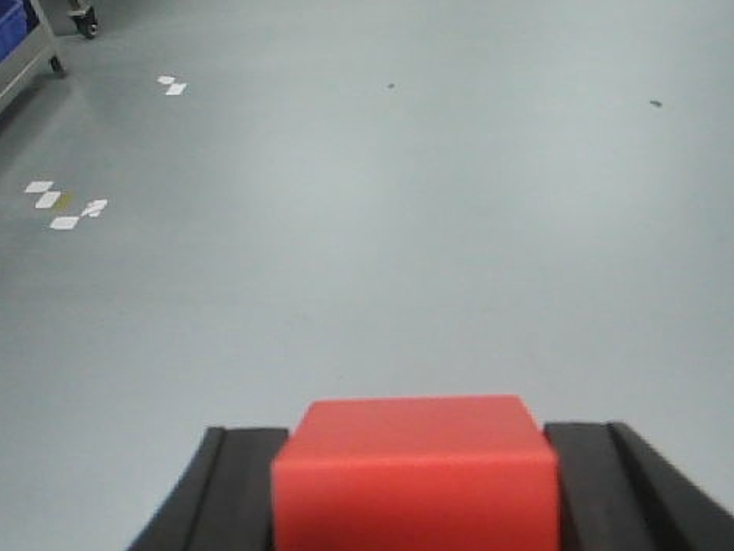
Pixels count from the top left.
### distance from camera to the red block at pixel (x=415, y=530)?
0.3 feet

### distance camera the spot at (x=117, y=239)
6.1 feet

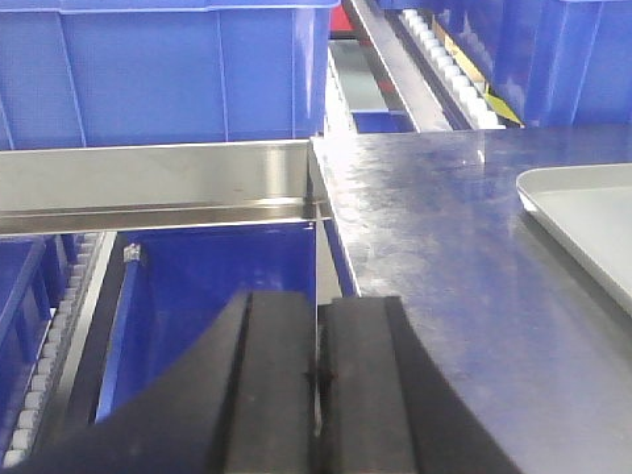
### distance from camera to the tray at pixel (x=594, y=227)?
1.5 feet

### distance camera the spot at (x=95, y=41)
1.8 feet

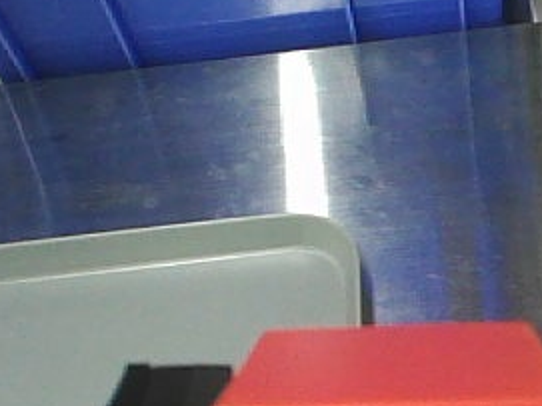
### distance from camera to the spot at (x=133, y=197)?
1.6 feet

### distance camera the spot at (x=305, y=63)
1.8 feet

